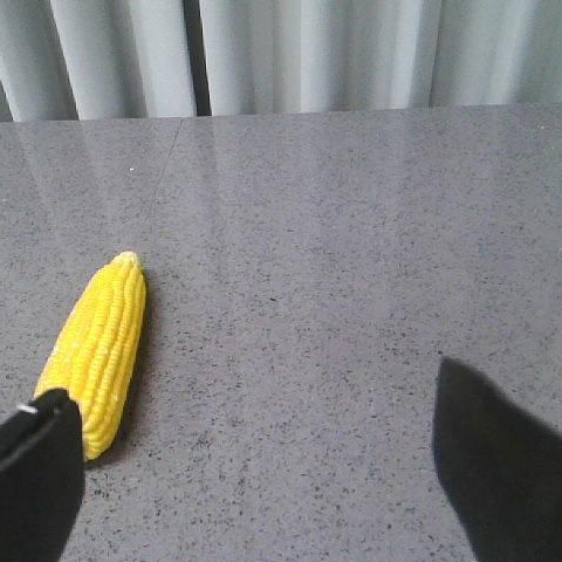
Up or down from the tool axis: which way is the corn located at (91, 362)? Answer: down
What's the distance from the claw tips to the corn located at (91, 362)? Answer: 0.242 metres
